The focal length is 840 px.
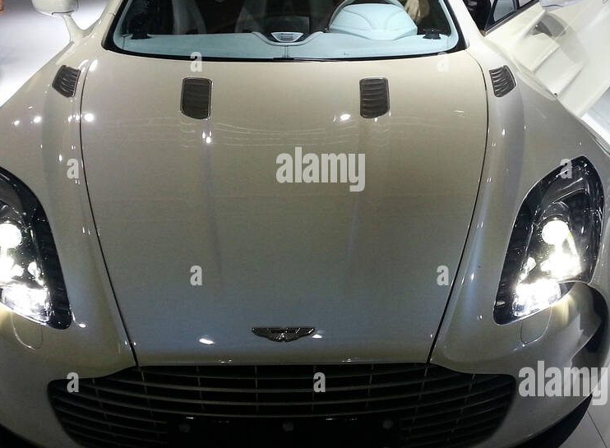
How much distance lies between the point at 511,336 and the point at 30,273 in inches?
37.5

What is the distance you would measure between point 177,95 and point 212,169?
338 millimetres

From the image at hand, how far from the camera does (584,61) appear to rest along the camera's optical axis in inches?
118

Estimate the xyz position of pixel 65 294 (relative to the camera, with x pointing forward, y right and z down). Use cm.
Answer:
(164, -46, 14)

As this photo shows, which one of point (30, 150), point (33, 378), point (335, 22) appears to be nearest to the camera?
point (33, 378)

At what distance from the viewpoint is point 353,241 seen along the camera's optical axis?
1.70 metres

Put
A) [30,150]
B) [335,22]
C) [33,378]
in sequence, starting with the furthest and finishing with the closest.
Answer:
[335,22] > [30,150] > [33,378]

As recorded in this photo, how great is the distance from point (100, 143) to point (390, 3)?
113 cm

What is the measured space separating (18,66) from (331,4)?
315 centimetres

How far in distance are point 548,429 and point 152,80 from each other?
127cm

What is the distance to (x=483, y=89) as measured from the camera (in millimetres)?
2140

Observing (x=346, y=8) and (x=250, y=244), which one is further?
(x=346, y=8)

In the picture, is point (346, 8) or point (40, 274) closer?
point (40, 274)

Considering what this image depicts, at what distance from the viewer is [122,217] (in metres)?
1.73

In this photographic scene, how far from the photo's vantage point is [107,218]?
5.69ft

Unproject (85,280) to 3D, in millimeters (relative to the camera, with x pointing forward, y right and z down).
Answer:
(1638, -422, 109)

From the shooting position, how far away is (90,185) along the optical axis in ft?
5.92

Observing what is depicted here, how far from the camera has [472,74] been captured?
2217 millimetres

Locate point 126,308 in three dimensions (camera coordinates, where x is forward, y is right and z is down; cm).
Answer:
(159, -34, 16)

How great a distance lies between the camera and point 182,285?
1621 mm

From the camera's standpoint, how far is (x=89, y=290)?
5.33ft

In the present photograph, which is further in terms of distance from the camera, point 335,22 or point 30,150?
point 335,22

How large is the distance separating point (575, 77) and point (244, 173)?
1.68 metres
